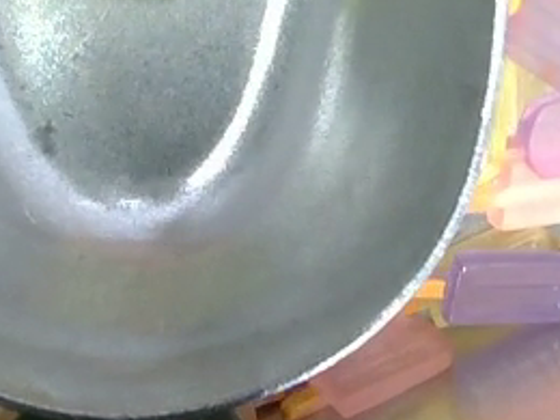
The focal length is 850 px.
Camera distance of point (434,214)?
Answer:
9.7 cm
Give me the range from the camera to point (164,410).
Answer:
9.6 cm
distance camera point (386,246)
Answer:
10.1 cm
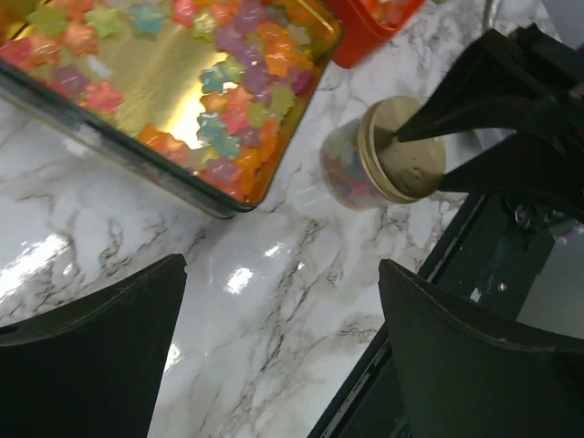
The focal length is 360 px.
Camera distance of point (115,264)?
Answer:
22.7 cm
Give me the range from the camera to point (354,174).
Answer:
27.8 cm
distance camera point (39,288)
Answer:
20.6 cm
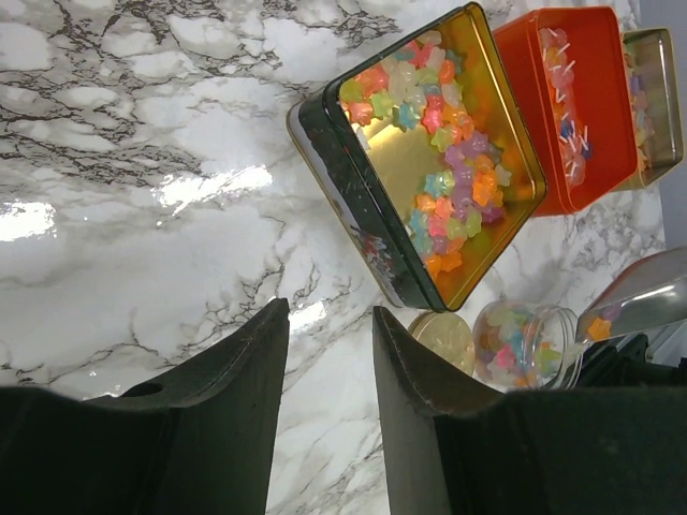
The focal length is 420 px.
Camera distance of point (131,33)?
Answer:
21.8 cm
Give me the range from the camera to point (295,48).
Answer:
27.8 cm
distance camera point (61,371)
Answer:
19.9 cm
